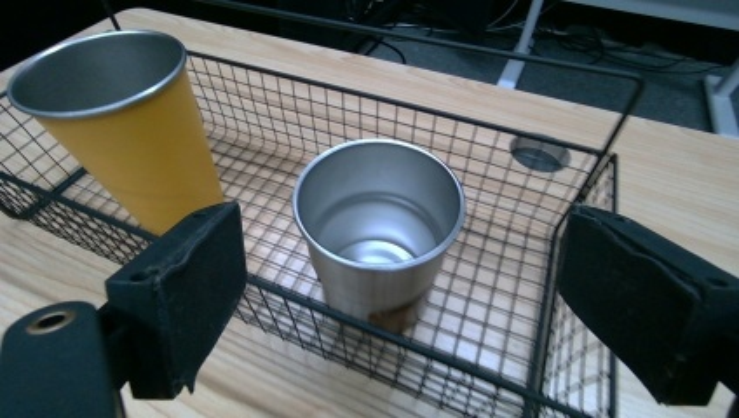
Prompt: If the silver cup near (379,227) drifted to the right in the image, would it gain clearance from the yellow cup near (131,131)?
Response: yes

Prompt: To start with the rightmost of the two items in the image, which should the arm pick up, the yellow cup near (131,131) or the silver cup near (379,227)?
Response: the silver cup

